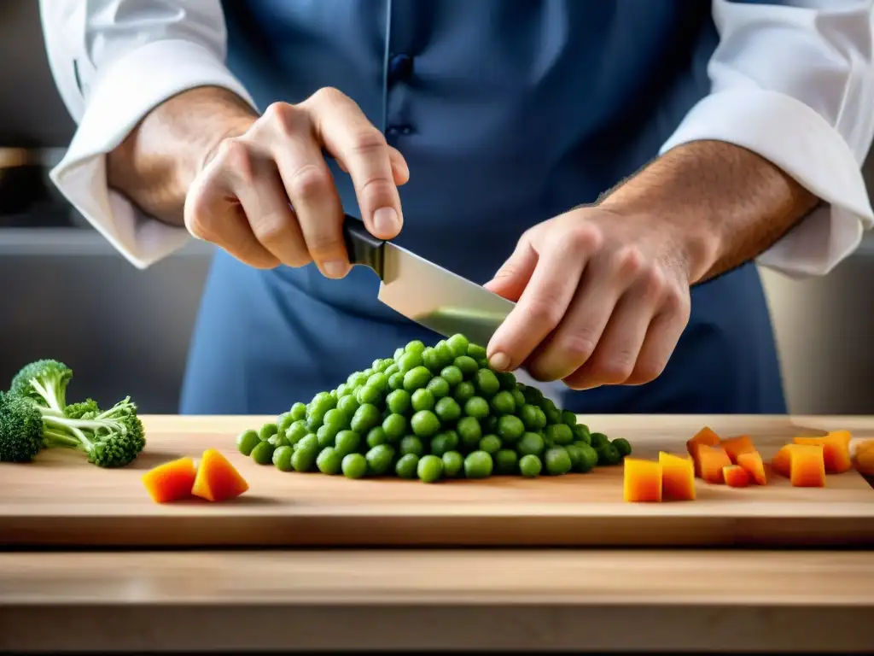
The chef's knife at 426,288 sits 81.5 centimetres from the camera.
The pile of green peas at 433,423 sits 76.5 centimetres from the camera.
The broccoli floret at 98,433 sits 81.0 centimetres from the camera.
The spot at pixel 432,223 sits 94.1 centimetres from the camera.
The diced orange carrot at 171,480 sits 73.2 centimetres from the camera.
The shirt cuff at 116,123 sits 88.6 centimetres from the camera.
